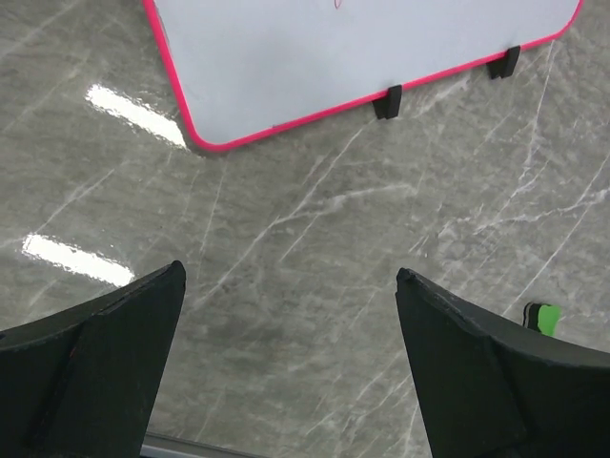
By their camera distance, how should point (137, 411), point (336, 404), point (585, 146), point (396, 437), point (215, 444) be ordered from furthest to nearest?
point (585, 146) > point (396, 437) > point (336, 404) > point (215, 444) > point (137, 411)

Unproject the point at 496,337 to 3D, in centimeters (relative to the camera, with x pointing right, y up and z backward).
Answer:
(4.1, -2.3, -7.9)

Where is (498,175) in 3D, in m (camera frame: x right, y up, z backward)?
(0.225, 0.065, -0.428)

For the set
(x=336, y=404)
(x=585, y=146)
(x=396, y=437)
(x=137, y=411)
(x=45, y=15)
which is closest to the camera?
(x=137, y=411)

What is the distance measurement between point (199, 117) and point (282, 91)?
0.067m

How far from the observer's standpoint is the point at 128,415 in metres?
0.107

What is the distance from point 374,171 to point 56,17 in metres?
0.292

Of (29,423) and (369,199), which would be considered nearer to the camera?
(29,423)

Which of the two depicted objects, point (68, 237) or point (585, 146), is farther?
point (585, 146)

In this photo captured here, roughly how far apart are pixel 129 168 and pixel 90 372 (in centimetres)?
25.1

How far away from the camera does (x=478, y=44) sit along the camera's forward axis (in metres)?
0.351

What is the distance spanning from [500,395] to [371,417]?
375mm

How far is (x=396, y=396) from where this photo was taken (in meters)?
0.415

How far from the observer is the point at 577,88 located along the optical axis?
1.490 ft

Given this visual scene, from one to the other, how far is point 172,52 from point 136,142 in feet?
0.307

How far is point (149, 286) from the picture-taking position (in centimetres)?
12.1

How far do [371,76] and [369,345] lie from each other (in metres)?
0.266

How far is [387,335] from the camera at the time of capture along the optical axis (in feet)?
1.318

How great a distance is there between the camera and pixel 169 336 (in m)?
0.139

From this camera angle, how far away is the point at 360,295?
0.386m

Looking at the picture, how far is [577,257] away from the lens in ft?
1.594

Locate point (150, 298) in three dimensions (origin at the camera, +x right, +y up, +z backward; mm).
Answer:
(-50, -22, -121)
